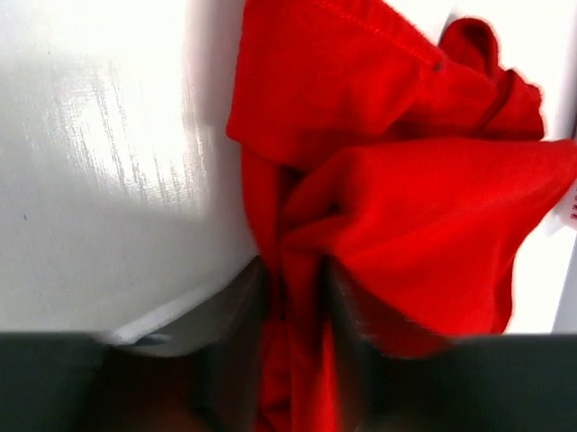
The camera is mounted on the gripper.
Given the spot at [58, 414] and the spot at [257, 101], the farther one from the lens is the spot at [257, 101].
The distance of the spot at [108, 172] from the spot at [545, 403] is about 0.110 m.
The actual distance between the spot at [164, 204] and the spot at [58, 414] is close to 0.098 m.
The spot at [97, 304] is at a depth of 0.118 m.
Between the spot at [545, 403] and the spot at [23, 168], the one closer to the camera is the spot at [545, 403].
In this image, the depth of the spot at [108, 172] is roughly 0.111 m.
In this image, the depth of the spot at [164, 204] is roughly 0.124 m.
